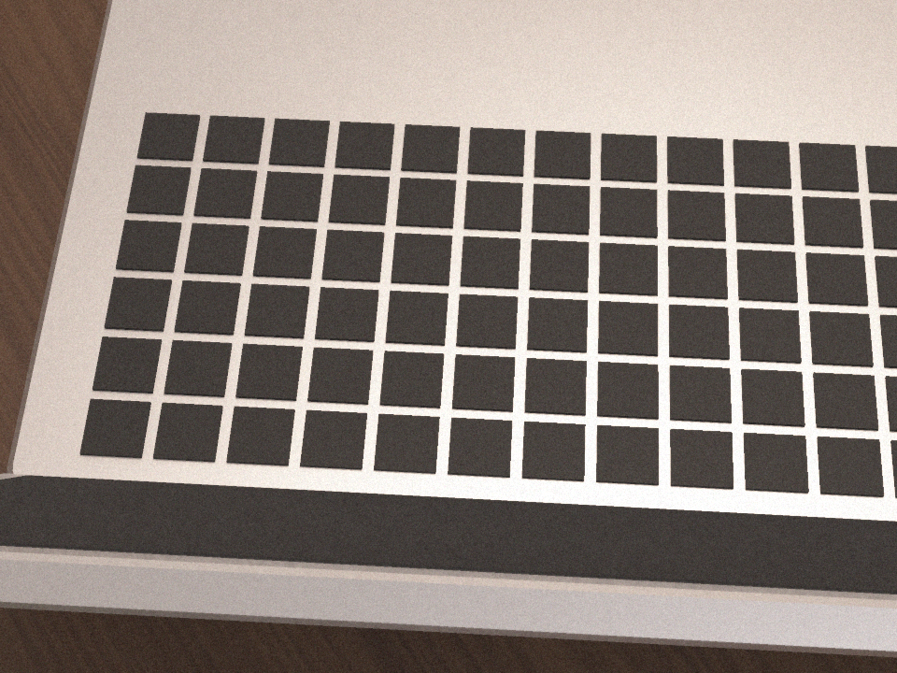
Between the surface at (x=169, y=266) and the surface at (x=650, y=540), the greater distance from the camera belongs to the surface at (x=169, y=266).
Looking through the camera, the laptop at (x=475, y=323) is about 443 mm away.
The surface at (x=442, y=666) and the surface at (x=348, y=109) differ in depth, and the closer of them is the surface at (x=442, y=666).
The range from the camera to the surface at (x=566, y=424) is 427 mm.
